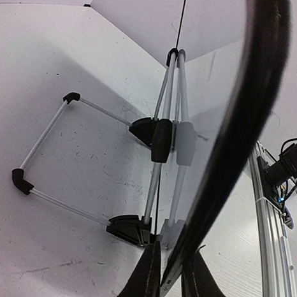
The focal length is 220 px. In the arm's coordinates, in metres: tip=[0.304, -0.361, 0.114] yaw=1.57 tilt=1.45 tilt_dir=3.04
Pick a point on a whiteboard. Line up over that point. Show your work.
Whiteboard: pixel (265, 87)
Going straight down, the gripper lands at: (90, 288)
Offset right in the picture ≈ -0.042 m (measured in the arm's xy plane; from this camera angle, the point appears right of the landing spot)
Offset up in the picture ≈ -0.017 m (measured in the arm's xy plane; from this camera angle, the point appears above the landing spot)
Picture right, in the arm's axes = (cos(yaw), sin(yaw)) = (cos(1.57), sin(1.57)) = (0.001, 1.000)
Picture up, in the arm's axes = (-sin(yaw), cos(yaw)) = (-1.000, 0.001)
Move = offset right · picture right + offset up · picture up = -0.042 · (0.001, 1.000) + (-0.017) · (-1.000, 0.001) = (0.017, -0.042) m
New position = tip + move = (0.304, -0.361) + (0.017, -0.042) = (0.321, -0.403) m
Distance to move = √(0.017² + (-0.042)²) = 0.045 m
Lined up to begin with (within 0.02 m)? 0.045 ≥ 0.02, so no
